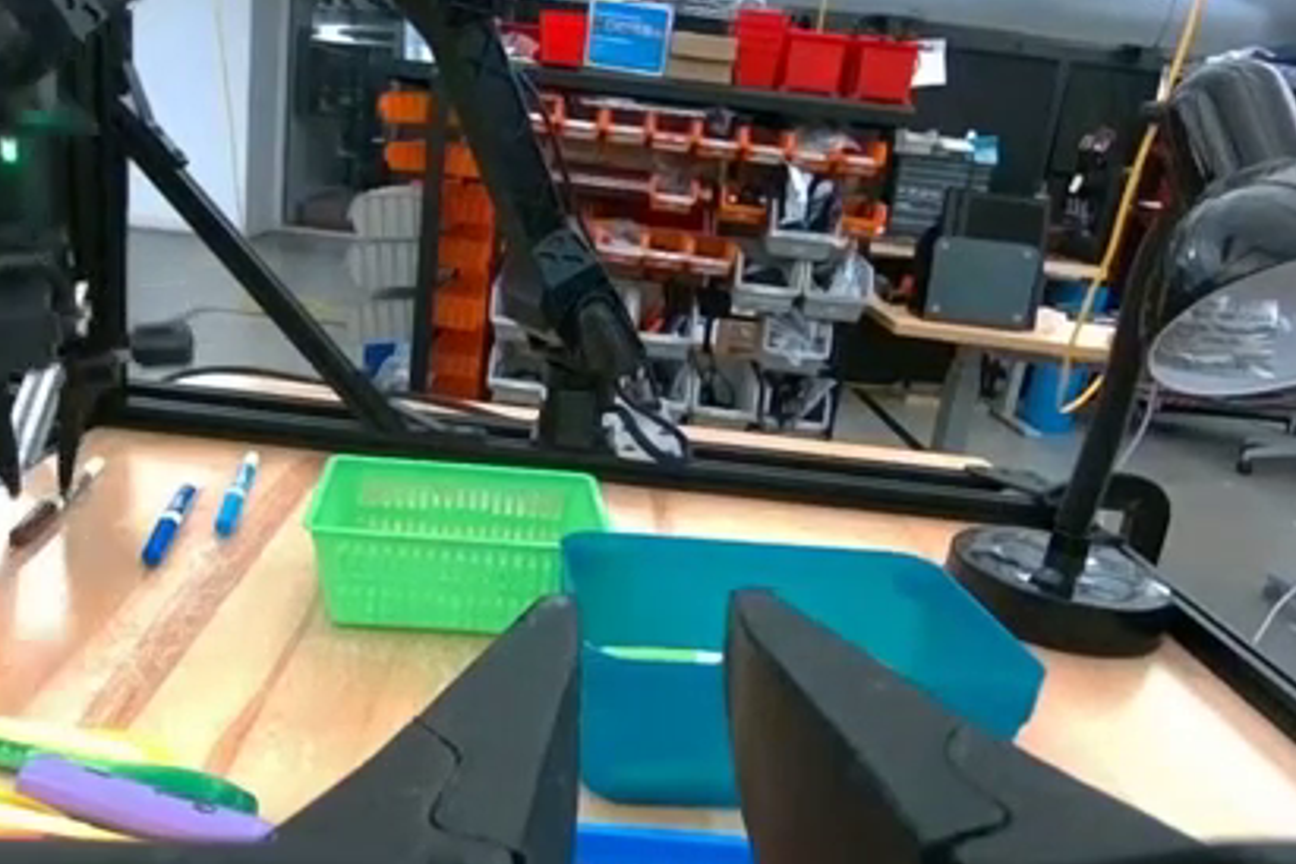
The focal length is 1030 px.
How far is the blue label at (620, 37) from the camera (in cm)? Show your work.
True size ≈ 16.3 cm
Opposite edges: (588, 36), (666, 40)
Apparent size = √((666 − 588)² + (40 − 36)²) = 78 px
Depth = focal length × true size ÷ apparent size = 1030 × 16.3 ÷ 78 = 215.2 cm
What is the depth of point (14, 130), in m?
0.52
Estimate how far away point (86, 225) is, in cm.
69.6
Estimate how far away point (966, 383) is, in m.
2.39
